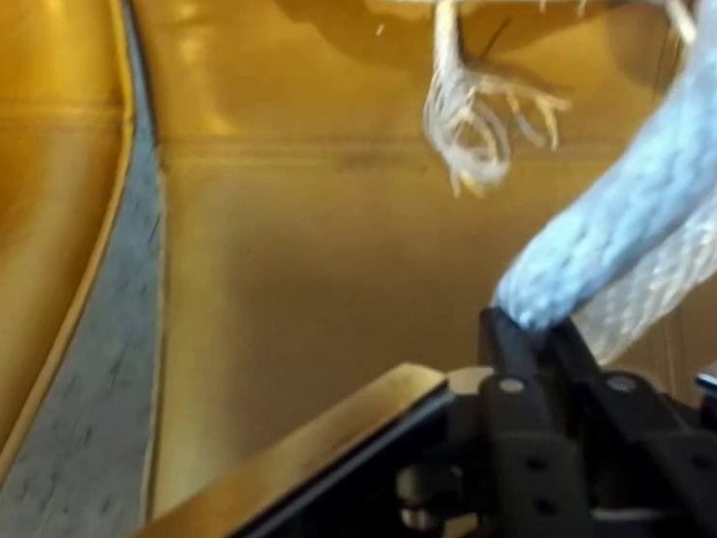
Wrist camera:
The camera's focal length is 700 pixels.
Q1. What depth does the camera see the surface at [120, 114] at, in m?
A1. 0.289

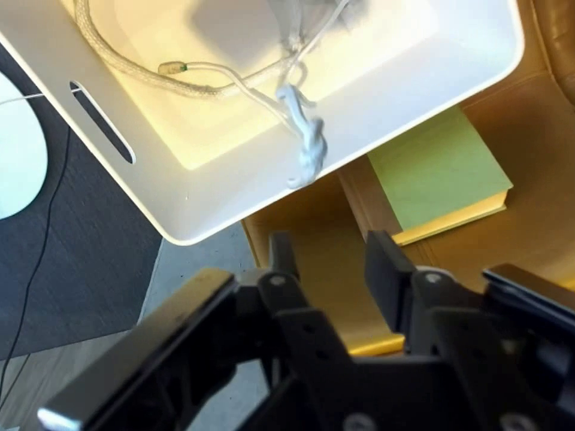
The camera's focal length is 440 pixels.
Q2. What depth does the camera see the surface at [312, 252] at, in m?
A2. 0.515

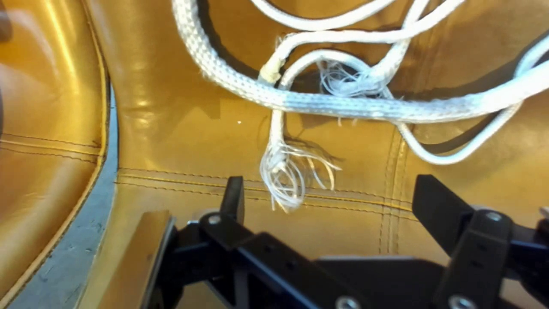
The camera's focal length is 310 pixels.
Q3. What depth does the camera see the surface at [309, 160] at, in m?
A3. 0.233

